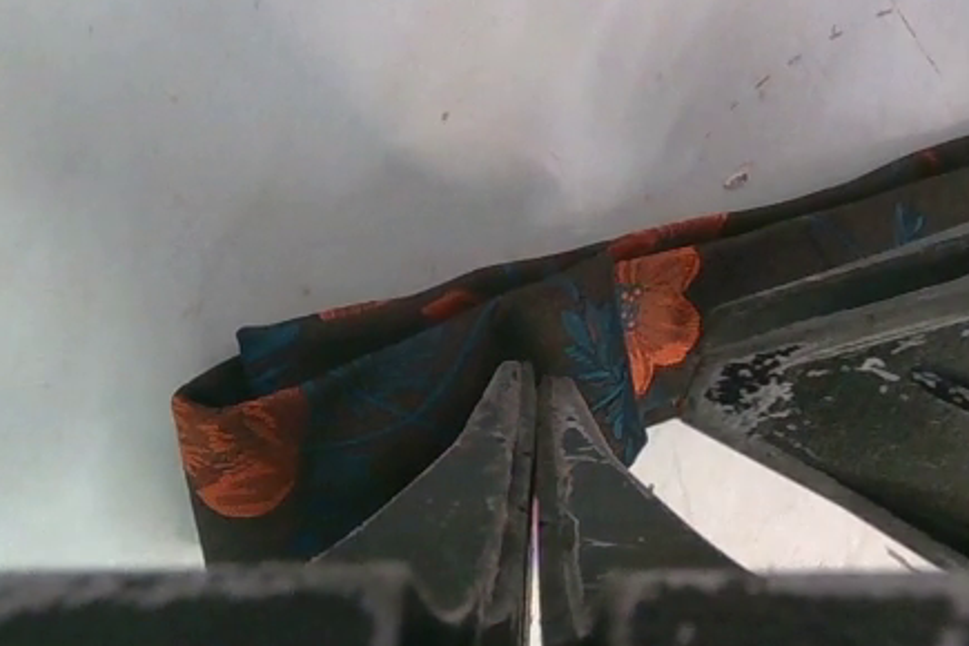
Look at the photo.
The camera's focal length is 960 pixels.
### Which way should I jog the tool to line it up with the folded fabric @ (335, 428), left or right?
Going by the photo, left.

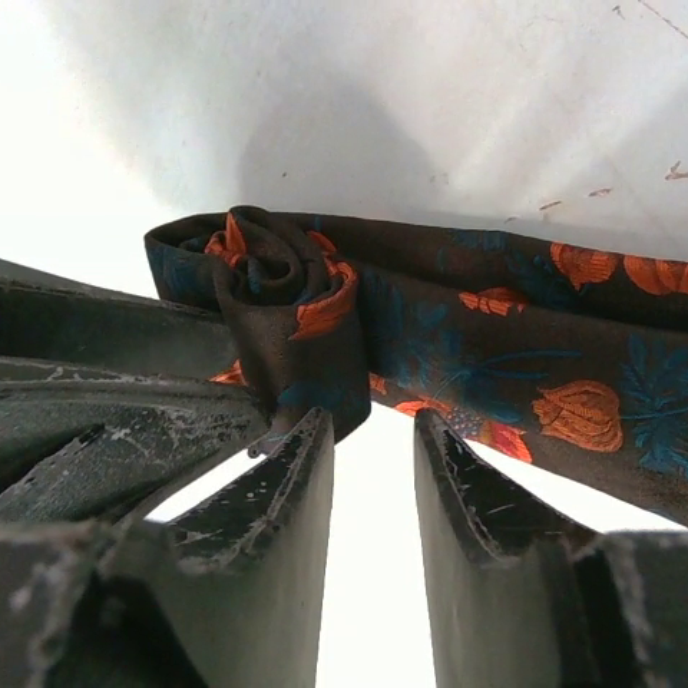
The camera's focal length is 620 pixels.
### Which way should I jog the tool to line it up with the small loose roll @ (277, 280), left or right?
Going by the photo, left.

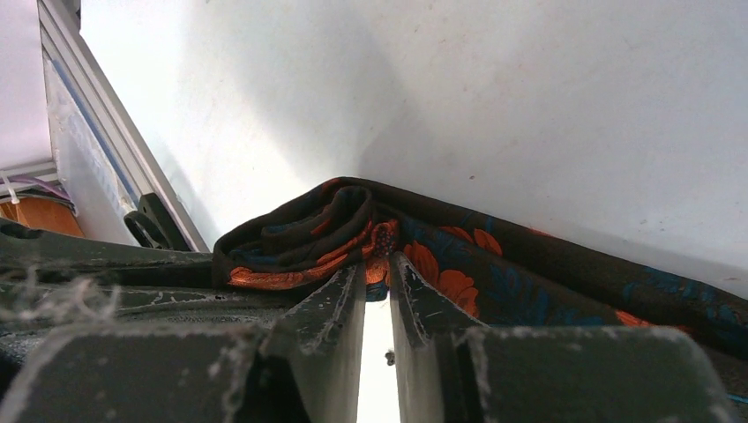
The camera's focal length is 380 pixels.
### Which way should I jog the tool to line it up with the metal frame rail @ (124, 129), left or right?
Going by the photo, left.

